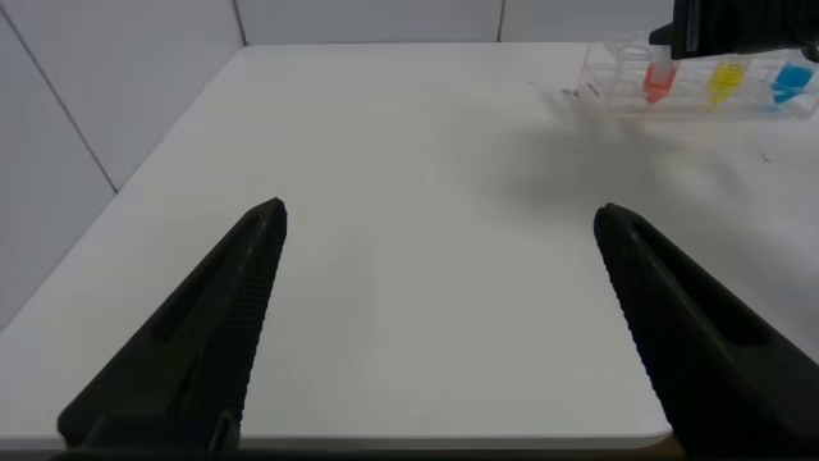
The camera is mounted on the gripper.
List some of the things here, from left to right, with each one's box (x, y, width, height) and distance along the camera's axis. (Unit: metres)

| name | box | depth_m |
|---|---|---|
| red liquid tube | [644, 46, 34, 59] | 0.444 |
| yellow liquid tube | [708, 61, 41, 45] | 0.438 |
| blue liquid tube | [772, 54, 44, 50] | 0.432 |

